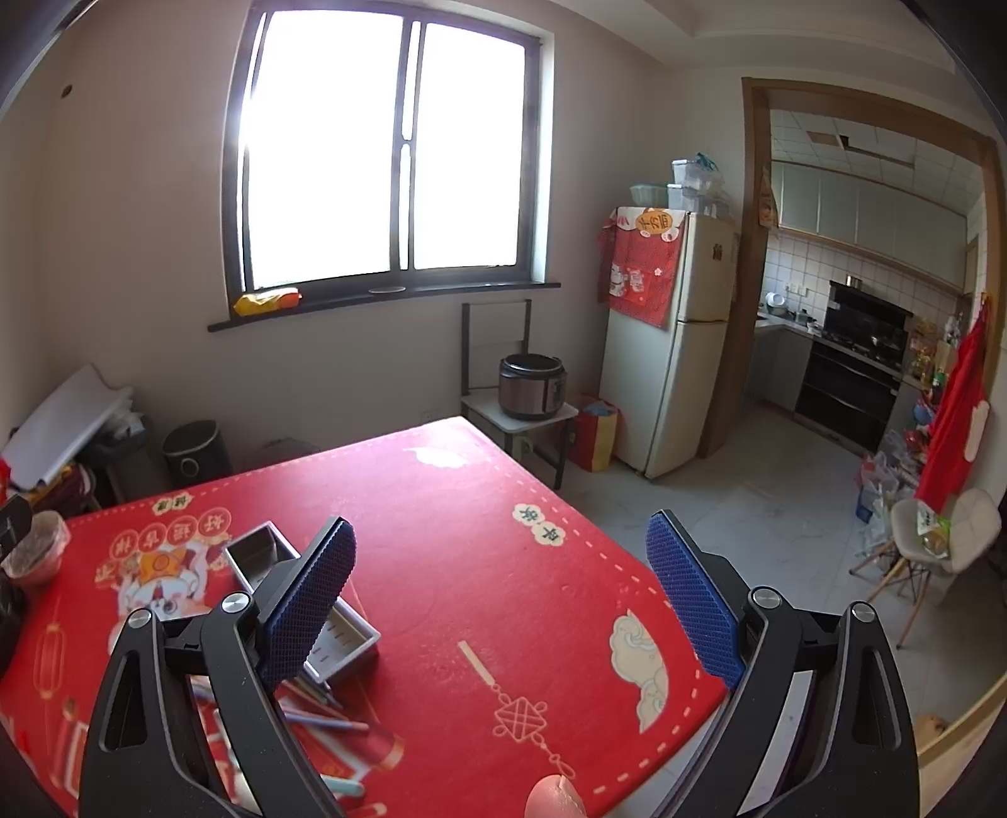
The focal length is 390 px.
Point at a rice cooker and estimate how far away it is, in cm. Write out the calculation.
Pixel: (533, 382)
Edge pixels: (499, 385), (565, 387)
Span in the image = sqrt((565 - 499)^2 + (387 - 385)^2) = 66 px
Actual span ≈ 26.4 cm
Depth = focal length * actual span / span in the image = 390 * 26.4 / 66 = 156.0 cm
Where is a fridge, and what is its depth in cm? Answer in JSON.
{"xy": [659, 373], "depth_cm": 173.7}
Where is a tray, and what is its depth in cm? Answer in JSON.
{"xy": [347, 640], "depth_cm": 39.9}
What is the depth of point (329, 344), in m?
1.362
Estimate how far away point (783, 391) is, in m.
2.747
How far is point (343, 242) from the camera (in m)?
1.359
